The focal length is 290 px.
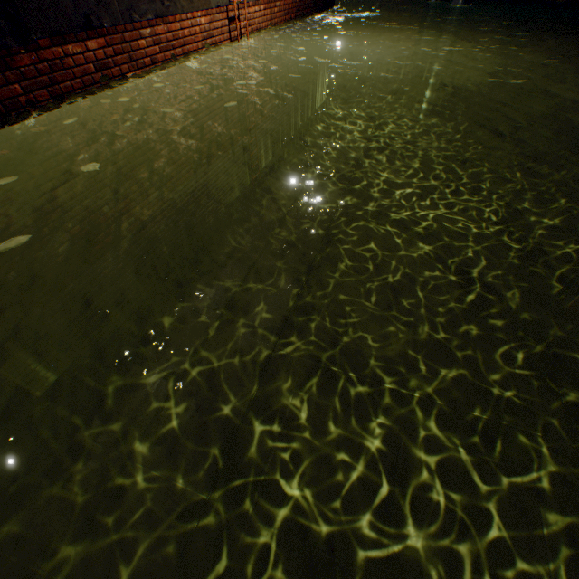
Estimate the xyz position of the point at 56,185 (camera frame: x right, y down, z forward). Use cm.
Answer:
(-274, -123, 340)

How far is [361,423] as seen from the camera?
480 centimetres

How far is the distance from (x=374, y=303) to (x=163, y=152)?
5140 mm

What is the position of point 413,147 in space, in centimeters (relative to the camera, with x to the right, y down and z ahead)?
(529, -602, 1231)

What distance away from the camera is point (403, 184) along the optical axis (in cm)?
1030

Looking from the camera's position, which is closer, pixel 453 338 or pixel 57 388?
pixel 57 388

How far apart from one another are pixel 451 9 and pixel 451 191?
796 centimetres

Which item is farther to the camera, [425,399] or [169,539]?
[425,399]

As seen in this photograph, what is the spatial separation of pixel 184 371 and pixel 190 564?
2.50m

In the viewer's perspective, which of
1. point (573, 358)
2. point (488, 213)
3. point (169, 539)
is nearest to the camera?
point (169, 539)

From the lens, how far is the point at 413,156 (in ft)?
37.4

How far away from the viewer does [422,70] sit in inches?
566

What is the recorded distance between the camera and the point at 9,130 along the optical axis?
2.87 meters

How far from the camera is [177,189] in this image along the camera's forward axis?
17.7 ft

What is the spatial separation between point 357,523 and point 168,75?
7198 millimetres

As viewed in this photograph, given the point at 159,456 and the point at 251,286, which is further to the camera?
the point at 251,286

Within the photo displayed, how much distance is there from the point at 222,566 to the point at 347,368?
3.27 metres

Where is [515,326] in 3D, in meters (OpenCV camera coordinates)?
(4.69, 0.76, 6.02)

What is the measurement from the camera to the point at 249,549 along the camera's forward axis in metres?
3.77

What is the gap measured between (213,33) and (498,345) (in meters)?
8.04

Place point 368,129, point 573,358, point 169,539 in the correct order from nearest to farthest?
1. point 169,539
2. point 573,358
3. point 368,129

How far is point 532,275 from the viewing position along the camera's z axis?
682 centimetres

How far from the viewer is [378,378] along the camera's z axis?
206 inches
